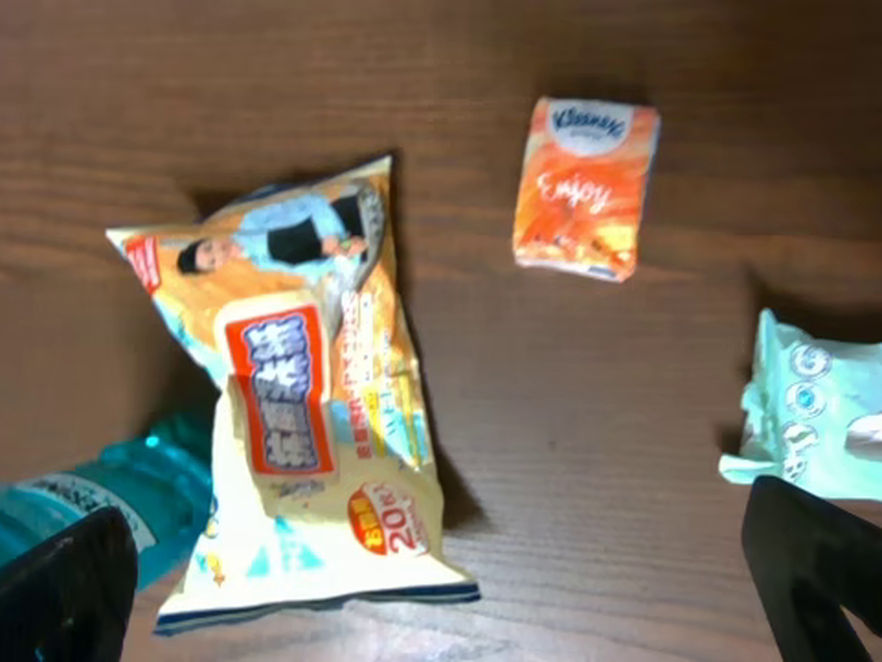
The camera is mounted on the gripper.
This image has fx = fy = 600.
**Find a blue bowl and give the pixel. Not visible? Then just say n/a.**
n/a

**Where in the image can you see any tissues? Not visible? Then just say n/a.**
585,162

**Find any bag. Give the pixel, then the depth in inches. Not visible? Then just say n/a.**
300,388, 10.3 in

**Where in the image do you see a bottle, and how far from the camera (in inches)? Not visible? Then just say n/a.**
24,525, 7.8 in

